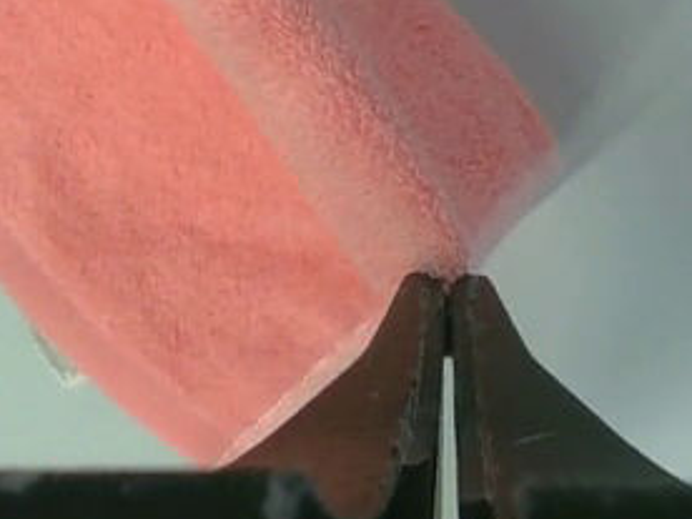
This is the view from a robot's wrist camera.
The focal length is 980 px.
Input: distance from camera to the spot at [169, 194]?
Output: 0.278 metres, roughly.
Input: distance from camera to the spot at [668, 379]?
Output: 0.256 metres, roughly.
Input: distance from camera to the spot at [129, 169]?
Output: 0.280 metres, roughly.
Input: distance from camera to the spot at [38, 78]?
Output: 0.282 metres, roughly.
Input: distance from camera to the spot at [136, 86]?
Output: 0.274 metres, roughly.
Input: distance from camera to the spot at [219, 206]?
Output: 0.275 metres, roughly.
